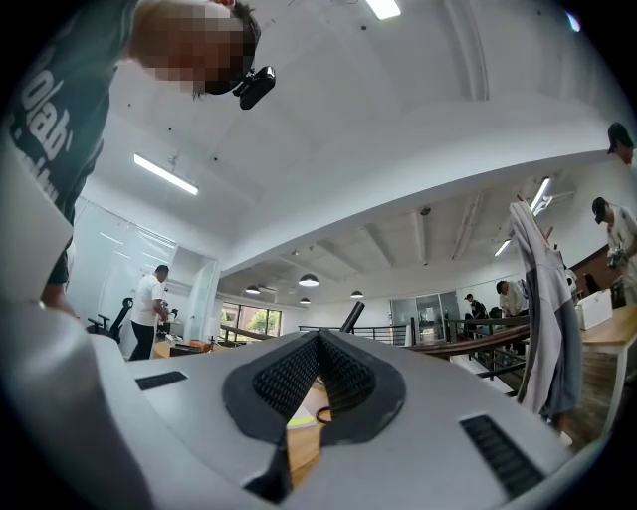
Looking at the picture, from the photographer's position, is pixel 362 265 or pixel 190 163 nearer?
pixel 190 163

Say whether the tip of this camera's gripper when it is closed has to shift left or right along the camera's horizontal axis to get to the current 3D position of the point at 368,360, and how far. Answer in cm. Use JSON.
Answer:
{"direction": "right", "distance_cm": 3.1}

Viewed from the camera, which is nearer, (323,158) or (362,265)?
(323,158)

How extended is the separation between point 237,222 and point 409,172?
3.567 m

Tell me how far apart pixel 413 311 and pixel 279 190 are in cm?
533.1

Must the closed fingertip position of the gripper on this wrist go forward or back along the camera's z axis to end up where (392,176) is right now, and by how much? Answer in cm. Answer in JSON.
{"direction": "forward", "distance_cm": 113.6}

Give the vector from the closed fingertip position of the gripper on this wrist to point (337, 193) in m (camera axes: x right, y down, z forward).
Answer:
(0.220, -0.723, 1.491)

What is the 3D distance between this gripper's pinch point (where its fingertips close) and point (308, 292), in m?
6.053

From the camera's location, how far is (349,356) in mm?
69

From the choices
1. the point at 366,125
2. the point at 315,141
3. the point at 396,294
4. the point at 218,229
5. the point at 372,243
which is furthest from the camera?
the point at 396,294

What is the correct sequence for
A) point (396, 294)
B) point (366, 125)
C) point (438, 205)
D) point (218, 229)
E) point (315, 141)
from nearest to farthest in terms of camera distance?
point (366, 125), point (315, 141), point (438, 205), point (218, 229), point (396, 294)

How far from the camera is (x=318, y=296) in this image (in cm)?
588.3

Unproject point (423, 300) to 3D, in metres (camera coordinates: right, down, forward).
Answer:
(3.555, 1.572, 4.395)

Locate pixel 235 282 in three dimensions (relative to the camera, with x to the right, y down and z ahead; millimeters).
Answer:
(-3133, 1067, 5194)

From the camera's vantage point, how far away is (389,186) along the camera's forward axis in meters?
1.228

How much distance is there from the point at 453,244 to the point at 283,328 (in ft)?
20.968

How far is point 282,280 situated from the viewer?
5647mm

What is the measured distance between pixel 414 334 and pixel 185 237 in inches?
255.29

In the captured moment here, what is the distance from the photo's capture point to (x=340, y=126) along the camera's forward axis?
1771 millimetres

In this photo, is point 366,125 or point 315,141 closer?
point 366,125

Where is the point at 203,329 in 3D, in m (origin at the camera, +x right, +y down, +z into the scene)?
(-2.327, 1.520, 2.419)

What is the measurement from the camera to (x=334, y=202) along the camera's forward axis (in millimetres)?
1577

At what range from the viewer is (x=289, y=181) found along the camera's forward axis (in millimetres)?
2394

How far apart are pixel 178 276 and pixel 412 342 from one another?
6982 millimetres

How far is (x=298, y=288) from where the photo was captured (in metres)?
5.924

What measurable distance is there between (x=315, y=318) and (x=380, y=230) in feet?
13.464

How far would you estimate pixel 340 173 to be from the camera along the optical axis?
168.1cm
